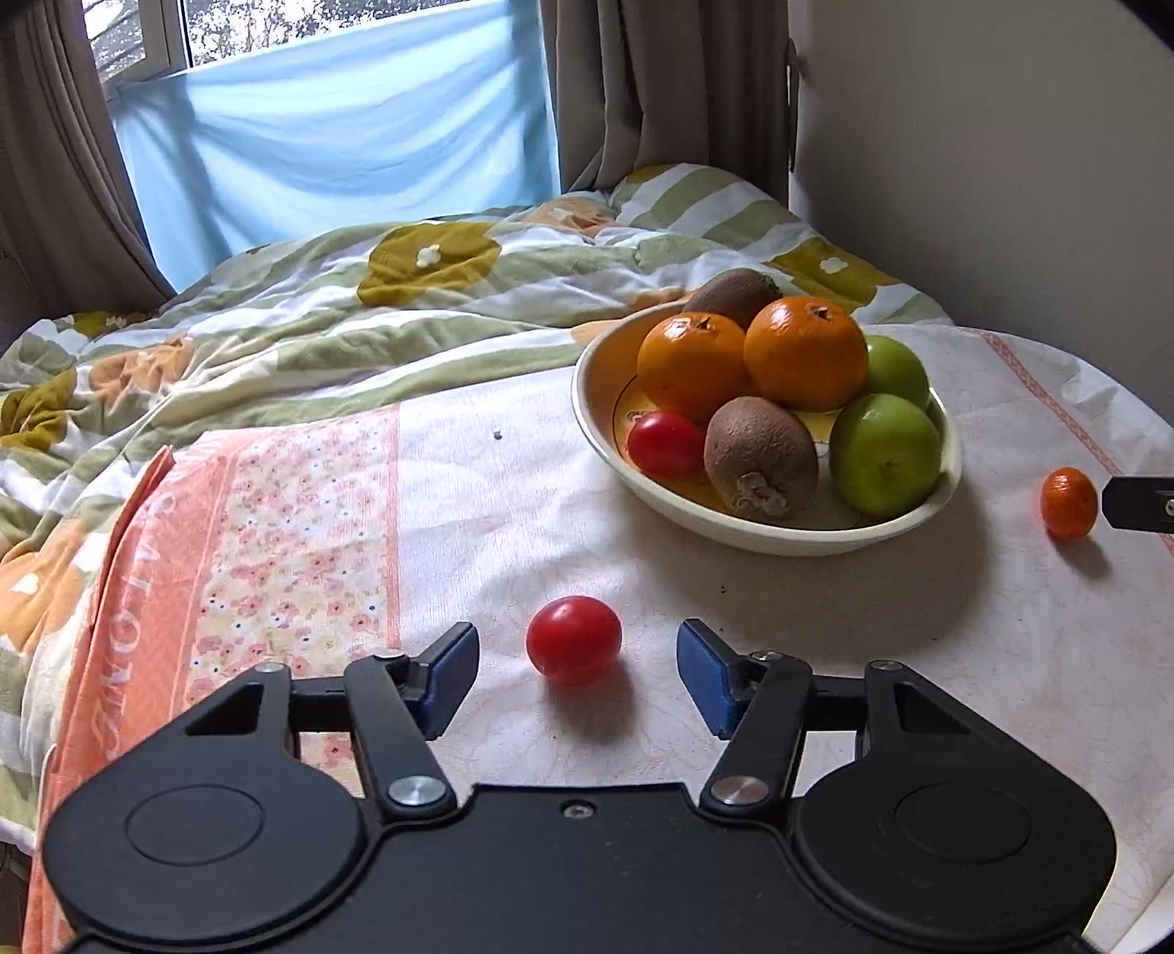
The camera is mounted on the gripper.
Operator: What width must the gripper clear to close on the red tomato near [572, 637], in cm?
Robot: It measures about 3.2 centimeters.
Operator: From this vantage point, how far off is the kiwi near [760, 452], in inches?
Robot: Roughly 8.1 inches from the viewpoint.
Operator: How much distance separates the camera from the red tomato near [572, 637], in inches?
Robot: Depth: 7.2 inches.
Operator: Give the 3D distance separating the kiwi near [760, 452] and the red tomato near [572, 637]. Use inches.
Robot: Approximately 4.0 inches.
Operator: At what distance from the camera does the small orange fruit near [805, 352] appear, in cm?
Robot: Roughly 21.2 centimeters.
